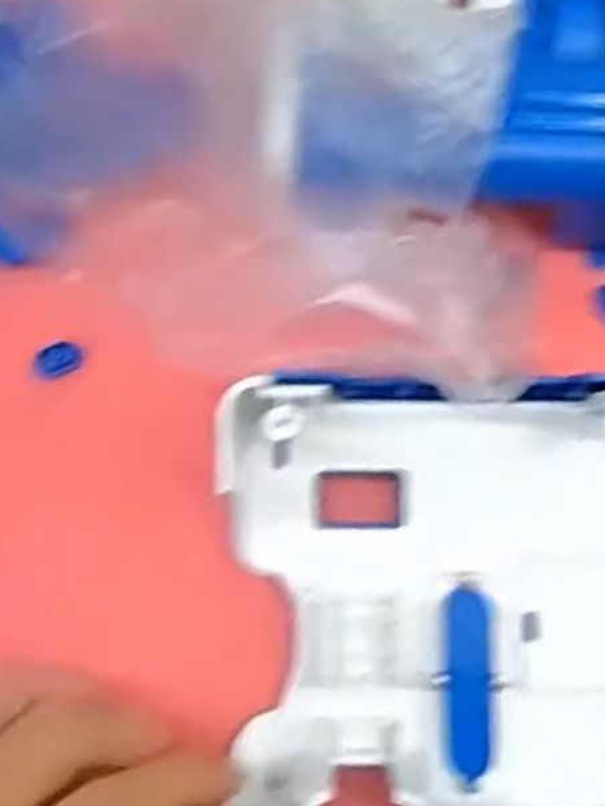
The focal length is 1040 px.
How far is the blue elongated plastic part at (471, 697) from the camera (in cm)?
30.5
